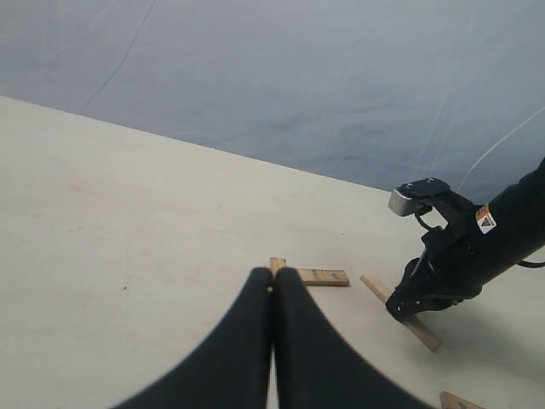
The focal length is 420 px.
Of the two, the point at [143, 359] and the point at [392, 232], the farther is the point at [392, 232].
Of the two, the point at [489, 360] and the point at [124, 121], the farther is the point at [124, 121].
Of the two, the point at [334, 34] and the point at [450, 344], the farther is the point at [334, 34].
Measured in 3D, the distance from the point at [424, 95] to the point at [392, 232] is 11.0 in.
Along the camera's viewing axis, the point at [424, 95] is 30.4 in out.
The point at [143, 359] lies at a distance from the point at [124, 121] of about 18.3 in.
